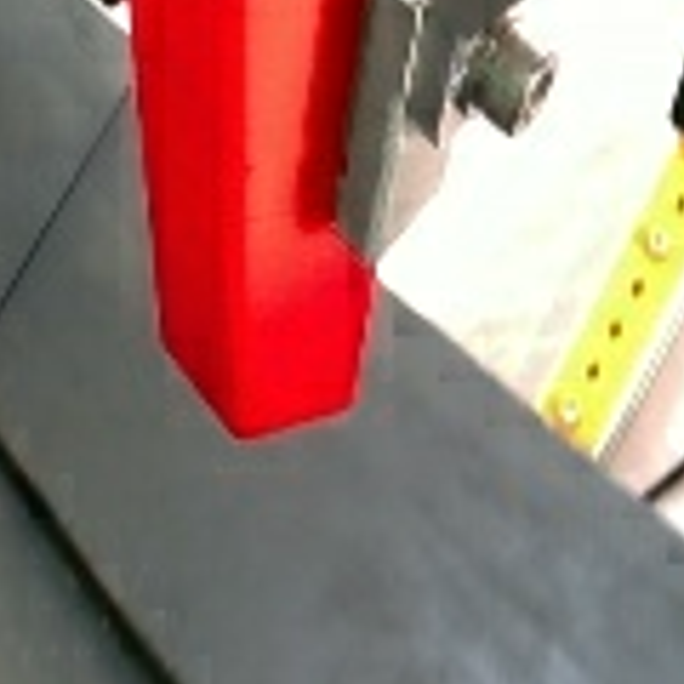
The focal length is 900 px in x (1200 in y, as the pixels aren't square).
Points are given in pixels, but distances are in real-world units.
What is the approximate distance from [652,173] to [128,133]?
30.6 cm

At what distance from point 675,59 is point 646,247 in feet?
0.347

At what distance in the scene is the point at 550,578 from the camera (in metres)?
0.392

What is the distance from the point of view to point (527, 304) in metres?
0.556

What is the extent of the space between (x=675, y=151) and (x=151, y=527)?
31.1 centimetres

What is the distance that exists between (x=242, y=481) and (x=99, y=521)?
6.3 cm

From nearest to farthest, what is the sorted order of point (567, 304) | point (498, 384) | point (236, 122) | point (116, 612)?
point (236, 122), point (116, 612), point (498, 384), point (567, 304)

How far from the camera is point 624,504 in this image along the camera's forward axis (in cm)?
41.8

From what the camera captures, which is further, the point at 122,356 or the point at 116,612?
the point at 122,356

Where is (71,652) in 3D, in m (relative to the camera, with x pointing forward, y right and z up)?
(0.325, -0.100, -0.086)

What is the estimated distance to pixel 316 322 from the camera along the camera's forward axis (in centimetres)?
15.7

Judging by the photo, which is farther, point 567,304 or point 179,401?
point 567,304

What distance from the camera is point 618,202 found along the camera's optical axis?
54.6 cm

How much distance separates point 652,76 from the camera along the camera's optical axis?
550 millimetres

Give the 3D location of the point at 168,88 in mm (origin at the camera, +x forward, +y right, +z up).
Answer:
(130, -26, 28)

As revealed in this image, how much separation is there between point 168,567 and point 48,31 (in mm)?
253

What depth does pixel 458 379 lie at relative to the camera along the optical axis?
0.448 meters

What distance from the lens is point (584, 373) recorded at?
19.60 inches

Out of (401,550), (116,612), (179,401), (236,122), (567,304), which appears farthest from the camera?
(567,304)

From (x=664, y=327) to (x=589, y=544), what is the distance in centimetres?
13.4

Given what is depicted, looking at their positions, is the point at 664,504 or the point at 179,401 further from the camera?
the point at 664,504

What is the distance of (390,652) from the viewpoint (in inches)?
14.19

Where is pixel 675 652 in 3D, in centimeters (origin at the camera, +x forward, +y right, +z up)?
(38.0, 12.7, -9.0)
